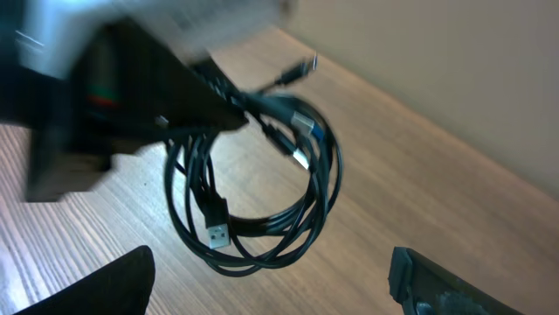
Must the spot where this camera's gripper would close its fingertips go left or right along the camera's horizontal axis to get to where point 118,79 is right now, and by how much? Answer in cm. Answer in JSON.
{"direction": "left", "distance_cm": 5.2}

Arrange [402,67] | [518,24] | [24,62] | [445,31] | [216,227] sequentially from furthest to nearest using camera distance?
[402,67], [445,31], [518,24], [216,227], [24,62]

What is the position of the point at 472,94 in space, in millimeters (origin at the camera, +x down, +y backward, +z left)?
(-100, -450, -315)

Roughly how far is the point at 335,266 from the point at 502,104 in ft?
1.162

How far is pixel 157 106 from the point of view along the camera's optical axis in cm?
10.4

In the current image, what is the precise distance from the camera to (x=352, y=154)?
1.555 feet

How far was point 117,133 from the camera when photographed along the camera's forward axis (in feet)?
0.301

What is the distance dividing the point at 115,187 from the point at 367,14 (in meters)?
0.499

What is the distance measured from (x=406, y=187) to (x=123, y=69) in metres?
0.444

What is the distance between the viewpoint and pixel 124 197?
1.357ft

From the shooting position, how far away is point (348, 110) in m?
0.522

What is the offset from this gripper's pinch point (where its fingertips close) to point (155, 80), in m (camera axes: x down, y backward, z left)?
(-0.063, -0.008, 0.044)

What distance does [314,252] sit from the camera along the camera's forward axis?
388 mm

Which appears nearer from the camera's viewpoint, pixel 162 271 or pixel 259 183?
pixel 162 271

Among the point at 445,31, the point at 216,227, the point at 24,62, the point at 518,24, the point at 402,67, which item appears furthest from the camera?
the point at 402,67

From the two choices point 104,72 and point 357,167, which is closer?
point 104,72

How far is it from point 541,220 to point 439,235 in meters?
0.169

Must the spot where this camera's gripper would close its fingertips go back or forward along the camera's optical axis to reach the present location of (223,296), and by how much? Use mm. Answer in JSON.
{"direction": "forward", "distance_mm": 259}

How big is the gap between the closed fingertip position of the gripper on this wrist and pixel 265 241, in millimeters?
308

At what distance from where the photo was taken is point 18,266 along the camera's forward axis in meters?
0.360

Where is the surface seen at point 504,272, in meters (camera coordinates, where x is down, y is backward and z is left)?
(0.159, -0.387, -0.314)

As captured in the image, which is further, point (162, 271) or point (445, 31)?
point (445, 31)

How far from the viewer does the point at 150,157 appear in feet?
1.476

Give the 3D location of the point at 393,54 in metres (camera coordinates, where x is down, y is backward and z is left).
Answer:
(-0.182, -0.503, -0.209)

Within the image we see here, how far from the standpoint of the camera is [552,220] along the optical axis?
431 mm

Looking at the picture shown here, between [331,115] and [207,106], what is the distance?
0.406 meters

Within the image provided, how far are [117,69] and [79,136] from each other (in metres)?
0.025
